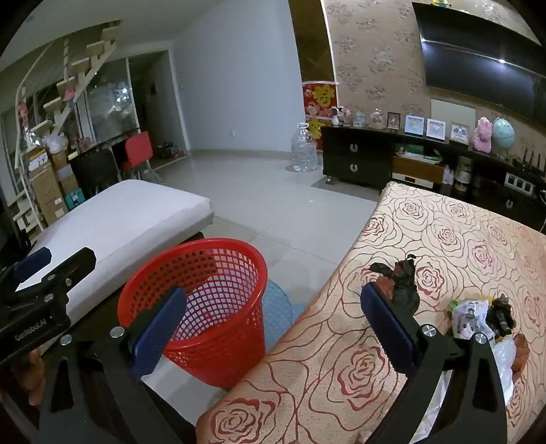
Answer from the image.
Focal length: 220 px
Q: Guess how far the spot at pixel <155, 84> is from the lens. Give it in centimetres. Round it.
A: 317 centimetres from the camera.
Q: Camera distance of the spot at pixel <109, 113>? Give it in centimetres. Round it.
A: It's roughly 229 centimetres from the lens.
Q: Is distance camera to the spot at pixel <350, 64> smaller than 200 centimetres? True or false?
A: True.
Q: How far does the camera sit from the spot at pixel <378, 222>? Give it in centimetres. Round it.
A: 42 centimetres or so.
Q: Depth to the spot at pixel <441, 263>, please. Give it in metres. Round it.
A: 0.29 metres.
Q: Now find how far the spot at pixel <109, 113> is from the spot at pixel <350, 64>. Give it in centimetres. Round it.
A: ~329 centimetres
